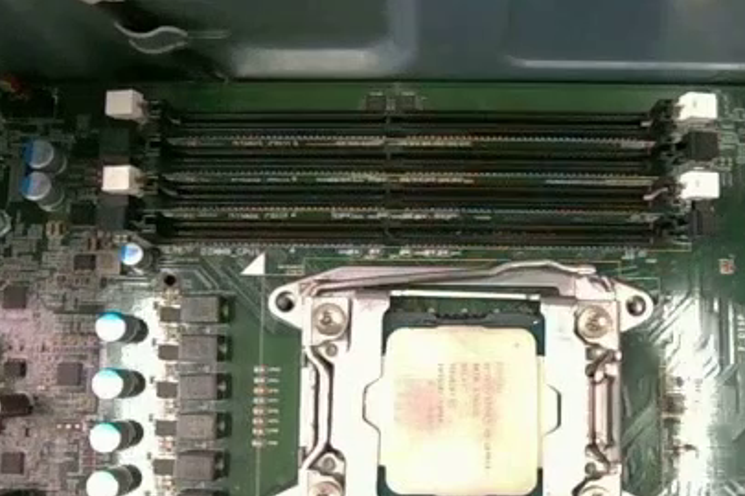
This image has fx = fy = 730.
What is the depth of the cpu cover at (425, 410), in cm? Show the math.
Real size ≈ 8.3 cm
Opposite edges: (300, 413), (620, 407)
Apparent size = √((620 − 300)² + (413 − 407)²) = 320 px
Distance from the camera = focal length × real size / apparent size = 730 × 8.3 / 320 = 18.9 cm
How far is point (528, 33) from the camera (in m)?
0.181
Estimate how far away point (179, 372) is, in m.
0.193
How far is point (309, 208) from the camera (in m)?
0.200
